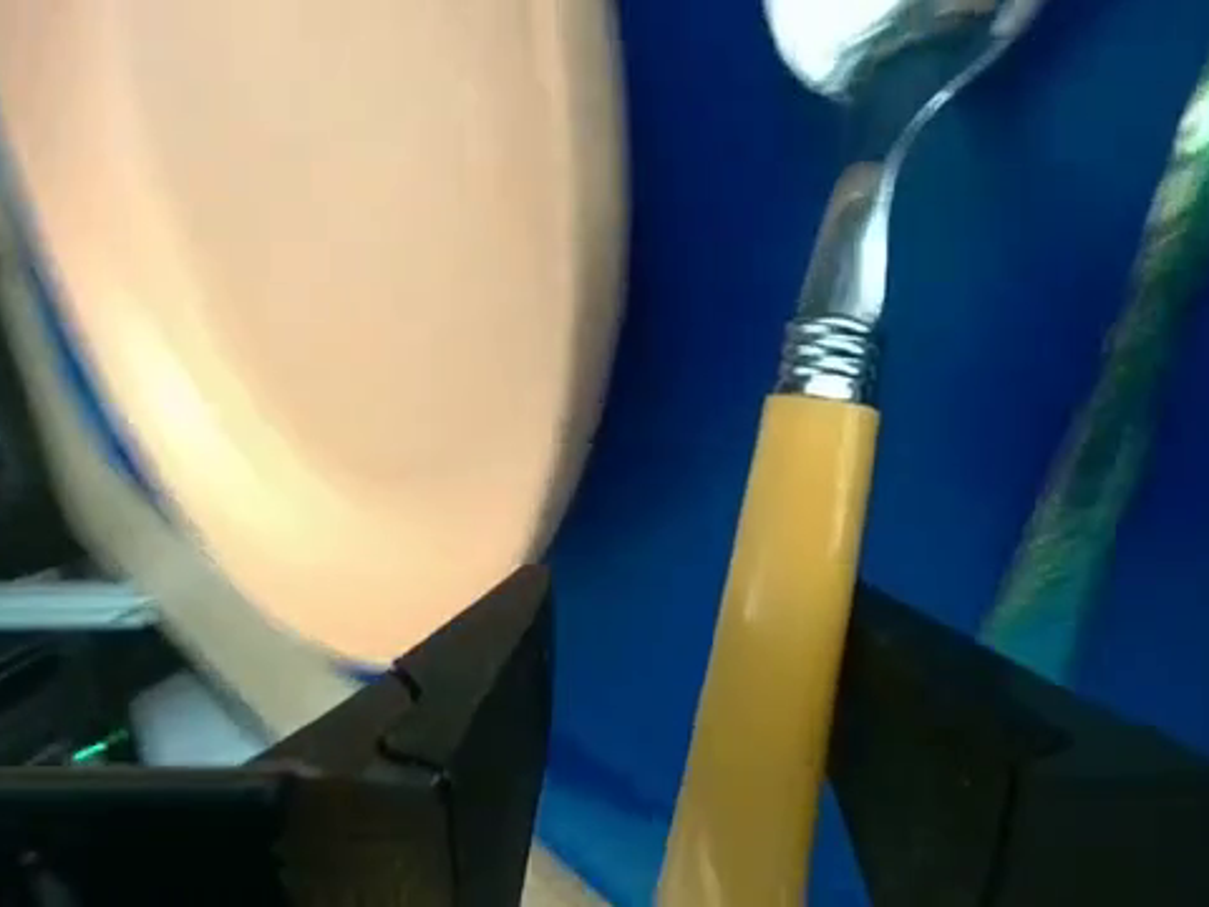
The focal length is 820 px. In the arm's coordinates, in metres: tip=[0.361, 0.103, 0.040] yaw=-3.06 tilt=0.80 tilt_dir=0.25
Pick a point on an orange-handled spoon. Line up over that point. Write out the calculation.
Orange-handled spoon: at (804, 542)
Spot straight below the gripper: (855, 480)
Error right in the picture ≈ 0.020 m, after correcting for the viewing angle (in raw pixels, the point is left of the landing spot)
Error up in the picture ≈ 0.019 m, after correcting for the viewing angle (in raw pixels, the point is below the landing spot)
Picture right, in the arm's axes = (cos(yaw), sin(yaw)) = (cos(-3.06), sin(-3.06)) = (-0.997, -0.082)
Picture up, in the arm's axes = (-sin(yaw), cos(yaw)) = (0.082, -0.997)
Move = error right × picture right + error up × picture up = 0.020 × (-0.997, -0.082) + 0.019 × (0.082, -0.997) = (-0.018, -0.021) m
Target = tip + move = (0.361, 0.103) + (-0.018, -0.021) = (0.343, 0.082) m
Length of the move = √((-0.018)² + (-0.021)²) = 0.028 m
Lined up before moving (within 0.02 m)? 0.028 ≥ 0.02, so no
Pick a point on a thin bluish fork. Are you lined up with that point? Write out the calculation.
Thin bluish fork: at (1149, 328)
Spot straight below the gripper: (855, 480)
Error right in the picture ≈ 0.035 m
Error up in the picture ≈ 0.035 m
Picture right, in the arm's axes = (cos(yaw), sin(yaw)) = (cos(-3.06), sin(-3.06)) = (-0.997, -0.082)
Picture up, in the arm's axes = (-sin(yaw), cos(yaw)) = (0.082, -0.997)
Move = error right × picture right + error up × picture up = 0.035 × (-0.997, -0.082) + 0.035 × (0.082, -0.997) = (-0.032, -0.038) m
Target = tip + move = (0.361, 0.103) + (-0.032, -0.038) = (0.329, 0.065) m
Length of the move = √((-0.032)² + (-0.038)²) = 0.050 m
Lined up (within 0.02 m)? 0.050 ≥ 0.02, so no
